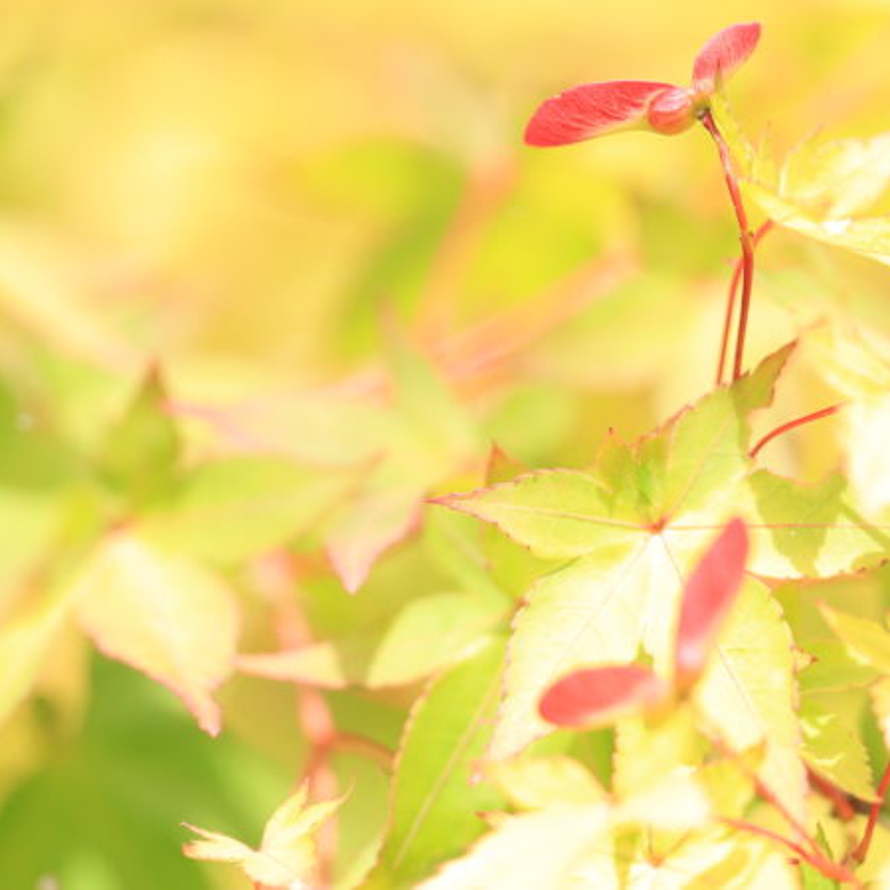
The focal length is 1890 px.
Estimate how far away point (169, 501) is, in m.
0.242
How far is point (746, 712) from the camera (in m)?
0.168
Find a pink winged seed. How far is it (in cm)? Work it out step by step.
Location: (592, 111)
Endpoints: (525, 133), (675, 86)
Size in the image = √((675 - 525)² + (133 - 86)²) = 157 px
Physical size ≈ 1.4 cm
Depth = focal length · physical size / size in the image = 1890 · 1.4 / 157 = 16.9 cm
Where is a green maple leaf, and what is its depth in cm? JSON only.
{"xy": [669, 536], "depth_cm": 18.1}
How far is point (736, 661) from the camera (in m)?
0.169
